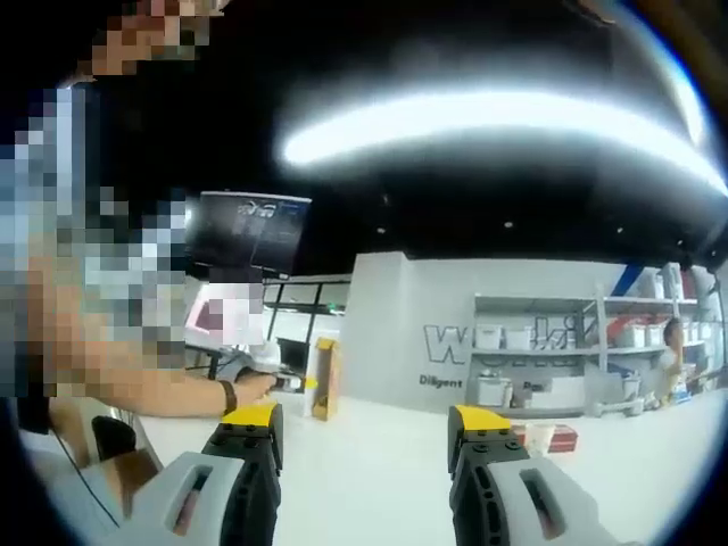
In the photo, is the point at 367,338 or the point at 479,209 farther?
the point at 367,338

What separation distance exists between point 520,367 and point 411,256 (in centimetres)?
204.9

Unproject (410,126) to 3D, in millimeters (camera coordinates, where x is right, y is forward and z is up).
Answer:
(319, 1428, 1270)

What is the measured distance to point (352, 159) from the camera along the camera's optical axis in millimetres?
2108

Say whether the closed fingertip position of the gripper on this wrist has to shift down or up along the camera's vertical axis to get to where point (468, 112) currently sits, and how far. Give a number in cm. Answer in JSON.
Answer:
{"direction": "up", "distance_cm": 134.7}

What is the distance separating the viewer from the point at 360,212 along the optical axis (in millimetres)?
2814

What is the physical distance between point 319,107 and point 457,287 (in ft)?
8.22

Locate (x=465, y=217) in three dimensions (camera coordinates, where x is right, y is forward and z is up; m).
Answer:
(1.140, 2.486, 0.910)

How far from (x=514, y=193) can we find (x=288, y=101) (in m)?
2.33

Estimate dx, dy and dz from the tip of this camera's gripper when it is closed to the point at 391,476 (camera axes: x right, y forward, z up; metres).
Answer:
(0.023, 0.139, -0.201)

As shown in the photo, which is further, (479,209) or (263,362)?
(479,209)

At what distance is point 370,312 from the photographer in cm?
312.5

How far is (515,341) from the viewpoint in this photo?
1978 mm

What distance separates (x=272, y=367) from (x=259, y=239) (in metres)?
0.56

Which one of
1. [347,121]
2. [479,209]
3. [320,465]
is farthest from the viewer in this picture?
[479,209]

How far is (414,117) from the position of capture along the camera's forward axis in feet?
4.41

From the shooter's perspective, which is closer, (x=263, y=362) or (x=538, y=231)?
(x=263, y=362)

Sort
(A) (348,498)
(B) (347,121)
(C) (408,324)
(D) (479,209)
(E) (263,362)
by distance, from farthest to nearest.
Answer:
(C) (408,324)
(D) (479,209)
(B) (347,121)
(E) (263,362)
(A) (348,498)

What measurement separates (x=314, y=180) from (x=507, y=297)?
97.46 inches

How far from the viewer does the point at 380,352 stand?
2.87 meters

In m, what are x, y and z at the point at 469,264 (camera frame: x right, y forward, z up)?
(1.316, 2.863, 0.411)

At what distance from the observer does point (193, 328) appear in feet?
2.55

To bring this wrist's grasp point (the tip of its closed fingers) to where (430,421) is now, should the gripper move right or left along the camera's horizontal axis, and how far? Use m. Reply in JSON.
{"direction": "right", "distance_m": 0.194}

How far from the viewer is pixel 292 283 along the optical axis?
4.77 m

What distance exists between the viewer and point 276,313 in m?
4.63

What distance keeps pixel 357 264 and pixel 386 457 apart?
3.23 metres

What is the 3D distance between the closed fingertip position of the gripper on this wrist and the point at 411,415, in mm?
752
